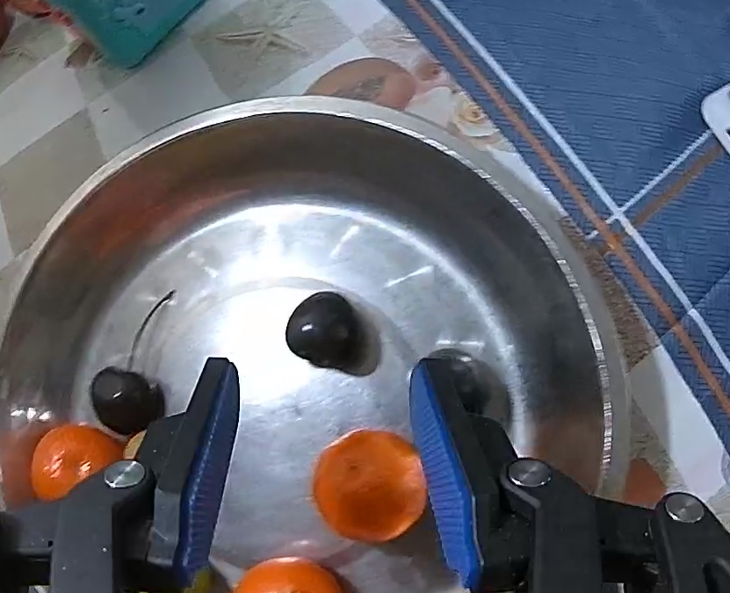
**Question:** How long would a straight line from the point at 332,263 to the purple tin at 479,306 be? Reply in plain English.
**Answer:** There isn't a purple tin in this view.

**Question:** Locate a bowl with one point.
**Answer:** 508,194

